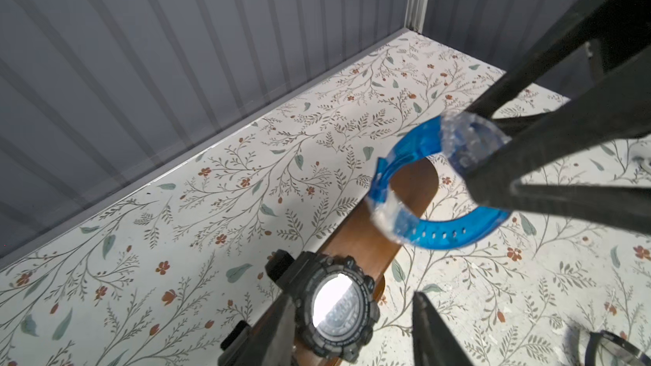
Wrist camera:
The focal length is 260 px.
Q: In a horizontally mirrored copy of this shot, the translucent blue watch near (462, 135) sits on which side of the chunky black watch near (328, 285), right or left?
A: left
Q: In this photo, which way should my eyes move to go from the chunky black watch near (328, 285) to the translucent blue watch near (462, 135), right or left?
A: right
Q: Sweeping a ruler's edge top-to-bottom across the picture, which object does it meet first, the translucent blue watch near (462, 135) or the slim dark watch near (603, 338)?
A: the translucent blue watch
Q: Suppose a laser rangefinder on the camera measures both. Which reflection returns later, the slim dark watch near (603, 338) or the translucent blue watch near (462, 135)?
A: the slim dark watch
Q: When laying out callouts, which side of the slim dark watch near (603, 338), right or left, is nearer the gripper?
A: left
